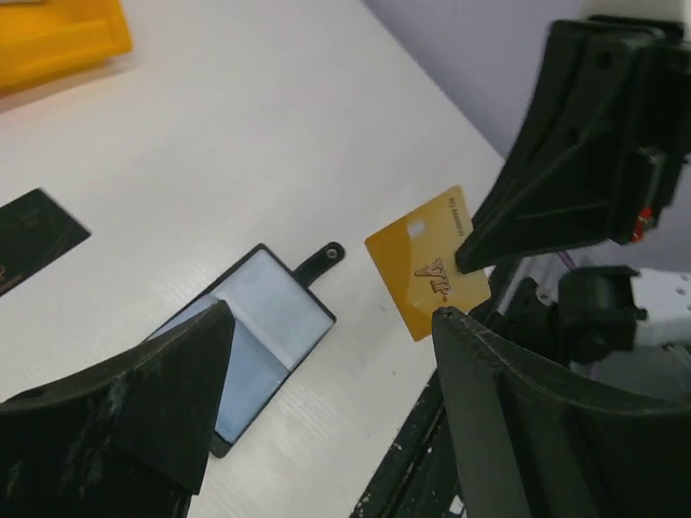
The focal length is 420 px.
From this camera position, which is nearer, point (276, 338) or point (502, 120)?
point (276, 338)

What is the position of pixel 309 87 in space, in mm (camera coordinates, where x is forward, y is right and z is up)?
(514, -48, 215)

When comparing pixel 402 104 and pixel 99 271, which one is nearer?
pixel 99 271

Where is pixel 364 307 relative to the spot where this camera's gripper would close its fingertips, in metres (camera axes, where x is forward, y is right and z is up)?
(0.282, 0.023, -0.025)

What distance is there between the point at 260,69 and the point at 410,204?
0.778ft

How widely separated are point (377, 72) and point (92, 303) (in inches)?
18.75

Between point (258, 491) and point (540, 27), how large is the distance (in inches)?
25.81

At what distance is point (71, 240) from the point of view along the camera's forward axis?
0.319 metres

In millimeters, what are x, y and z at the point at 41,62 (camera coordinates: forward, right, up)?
(329, -241, 159)

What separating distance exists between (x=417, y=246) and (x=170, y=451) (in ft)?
0.474

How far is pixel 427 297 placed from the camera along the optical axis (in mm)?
228

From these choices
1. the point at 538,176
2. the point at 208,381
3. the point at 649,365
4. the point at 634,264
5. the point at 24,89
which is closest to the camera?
the point at 208,381

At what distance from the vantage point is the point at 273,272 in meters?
0.392

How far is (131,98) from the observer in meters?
0.389

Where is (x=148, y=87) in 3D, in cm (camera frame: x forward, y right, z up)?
(40.2, -19.2, 16.9)

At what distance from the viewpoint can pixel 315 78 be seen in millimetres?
526

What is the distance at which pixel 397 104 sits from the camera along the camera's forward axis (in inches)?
23.31

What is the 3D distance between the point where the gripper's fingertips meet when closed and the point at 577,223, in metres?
0.149

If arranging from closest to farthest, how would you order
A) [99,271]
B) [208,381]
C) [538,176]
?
[208,381]
[538,176]
[99,271]

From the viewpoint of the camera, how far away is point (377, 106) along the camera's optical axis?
0.567 meters

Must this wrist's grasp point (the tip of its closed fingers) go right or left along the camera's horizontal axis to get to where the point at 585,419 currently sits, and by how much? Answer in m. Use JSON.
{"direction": "right", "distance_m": 0.037}

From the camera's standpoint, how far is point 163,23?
44.1cm

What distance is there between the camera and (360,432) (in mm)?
377

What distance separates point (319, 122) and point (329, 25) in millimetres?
186

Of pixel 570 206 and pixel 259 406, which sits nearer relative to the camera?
pixel 570 206

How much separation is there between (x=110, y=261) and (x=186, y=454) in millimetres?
265

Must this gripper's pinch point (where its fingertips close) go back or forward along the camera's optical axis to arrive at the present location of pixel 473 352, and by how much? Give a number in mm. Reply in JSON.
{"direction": "back", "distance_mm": 49}
